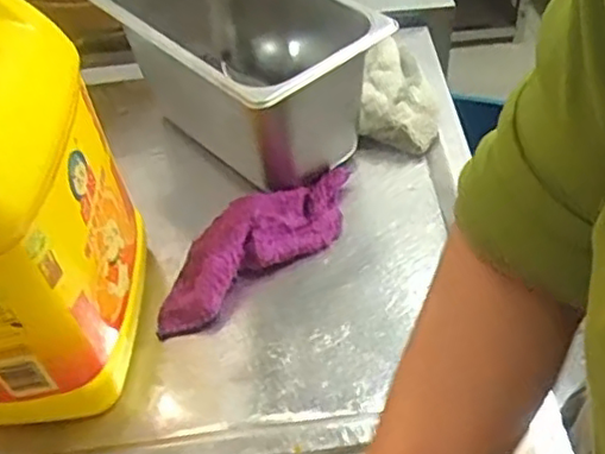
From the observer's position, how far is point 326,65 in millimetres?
556

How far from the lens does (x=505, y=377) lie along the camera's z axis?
0.330 m

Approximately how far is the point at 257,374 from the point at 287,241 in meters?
0.121

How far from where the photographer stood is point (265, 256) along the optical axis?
0.594 m

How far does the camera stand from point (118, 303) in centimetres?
52.6

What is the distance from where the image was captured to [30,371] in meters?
0.475

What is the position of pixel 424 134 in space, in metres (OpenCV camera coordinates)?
(0.122, -0.091, 0.694)

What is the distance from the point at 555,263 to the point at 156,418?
1.058 feet

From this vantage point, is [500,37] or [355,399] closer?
[355,399]

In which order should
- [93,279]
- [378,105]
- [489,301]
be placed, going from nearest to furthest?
[489,301], [93,279], [378,105]

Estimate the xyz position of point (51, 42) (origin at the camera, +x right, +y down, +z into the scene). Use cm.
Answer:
(-15.9, -11.8, 46.7)

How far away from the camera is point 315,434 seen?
507 mm

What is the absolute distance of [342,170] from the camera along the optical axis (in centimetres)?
67.6

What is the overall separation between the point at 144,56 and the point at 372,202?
30.8 centimetres

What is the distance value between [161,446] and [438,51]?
1.756ft

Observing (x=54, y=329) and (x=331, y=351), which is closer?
(x=54, y=329)

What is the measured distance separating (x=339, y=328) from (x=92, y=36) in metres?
0.462

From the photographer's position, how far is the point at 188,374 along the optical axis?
548 mm

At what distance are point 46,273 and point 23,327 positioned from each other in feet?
0.121

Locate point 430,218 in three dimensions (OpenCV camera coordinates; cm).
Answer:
(11.8, -0.8, 64.2)

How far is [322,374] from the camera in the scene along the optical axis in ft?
1.774

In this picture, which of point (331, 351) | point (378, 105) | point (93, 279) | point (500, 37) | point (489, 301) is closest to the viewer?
point (489, 301)
